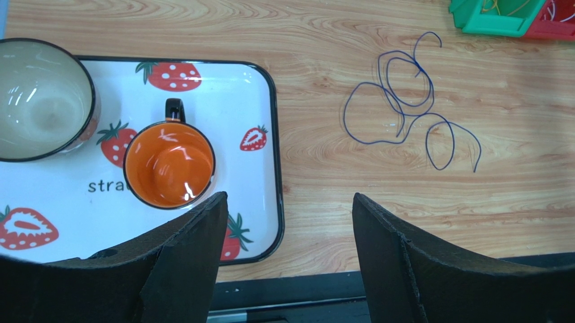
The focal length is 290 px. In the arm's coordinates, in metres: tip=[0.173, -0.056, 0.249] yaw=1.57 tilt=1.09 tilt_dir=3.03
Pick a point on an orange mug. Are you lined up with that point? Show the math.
Orange mug: at (170, 157)
Going straight down, the gripper lands at: (253, 214)
Offset right in the image ~ -0.106 m
Offset up in the image ~ 0.068 m
Image right, in the arm's axes = (cos(yaw), sin(yaw)) = (cos(1.57), sin(1.57)) = (0.001, 1.000)
Image up, in the arm's axes = (-sin(yaw), cos(yaw)) = (-1.000, 0.001)
Move = offset right * image right + offset up * image up = -0.106 * (0.001, 1.000) + 0.068 * (-1.000, 0.001) = (-0.068, -0.106) m
Goal = tip + move = (0.173, -0.056) + (-0.068, -0.106) = (0.105, -0.162) m
Length of the move = sqrt((-0.068)**2 + (-0.106)**2) = 0.126 m
Lined up (within 0.02 m)? 0.126 >= 0.02, so no
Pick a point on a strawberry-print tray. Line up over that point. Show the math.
Strawberry-print tray: at (72, 213)
Going straight down, the gripper lands at: (253, 214)
Offset right in the image ~ -0.211 m
Offset up in the image ~ -0.003 m
Image right, in the arm's axes = (cos(yaw), sin(yaw)) = (cos(1.57), sin(1.57)) = (0.001, 1.000)
Image up, in the arm's axes = (-sin(yaw), cos(yaw)) = (-1.000, 0.001)
Move = offset right * image right + offset up * image up = -0.211 * (0.001, 1.000) + (-0.003) * (-1.000, 0.001) = (0.003, -0.211) m
Goal = tip + move = (0.173, -0.056) + (0.003, -0.211) = (0.176, -0.267) m
Length of the move = sqrt(0.003**2 + (-0.211)**2) = 0.211 m
Lined up to begin with (within 0.02 m)? 0.211 >= 0.02, so no
